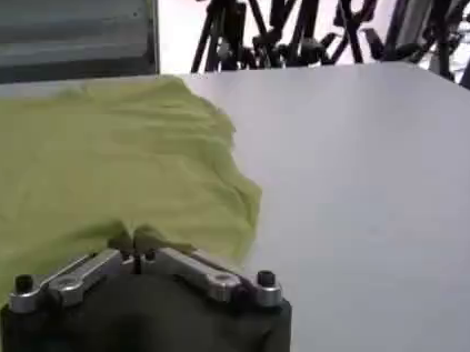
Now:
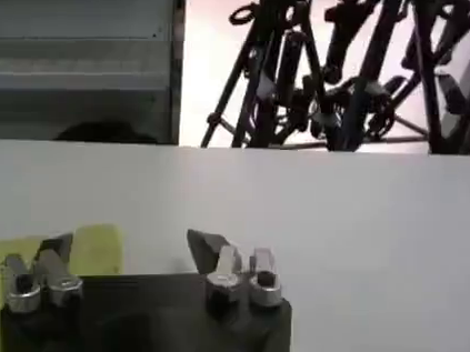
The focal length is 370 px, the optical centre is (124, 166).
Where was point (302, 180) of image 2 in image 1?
[214, 84]
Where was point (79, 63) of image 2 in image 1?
[76, 40]
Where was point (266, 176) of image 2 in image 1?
[194, 84]
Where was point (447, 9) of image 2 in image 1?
out of view
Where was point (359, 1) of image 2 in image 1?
out of view
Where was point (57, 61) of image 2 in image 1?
[58, 40]
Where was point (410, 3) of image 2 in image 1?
out of view
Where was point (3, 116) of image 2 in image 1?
hidden
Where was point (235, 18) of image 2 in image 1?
out of view
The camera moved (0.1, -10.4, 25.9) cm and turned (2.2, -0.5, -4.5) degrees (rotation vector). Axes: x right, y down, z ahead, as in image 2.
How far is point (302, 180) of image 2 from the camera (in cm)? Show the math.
In image 1: (214, 84)
Lens distortion: small
With the camera's turn undone = (214, 84) rotated by (-2.2, 0.5, 4.5) degrees = (222, 106)
Shift in x = 222 - 302 = -80 px
Pixels from centre = 222 - 124 = 98 px
Depth = (focal length * move right - pixels from centre * move ahead) / shift = (370 * 0.1 - 98 * 25.9) / (-80) = (37 - 2538.2) / (-80) = -2501.2 / (-80) = 31.3 cm
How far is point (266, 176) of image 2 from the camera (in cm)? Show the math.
In image 1: (194, 84)
Lens distortion: small
With the camera's turn undone = (194, 84) rotated by (-2.2, 0.5, 4.5) degrees = (202, 104)
Shift in y = 104 - 176 = -72 px
Pixels from centre = 104 - 166 = -62 px
Depth = (focal length * move down - pixels from centre * move ahead) / shift = (370 * (-10.4) - (-62) * 25.9) / (-72) = (-3848 - (-1605.8)) / (-72) = -2242.2 / (-72) = 31.1 cm
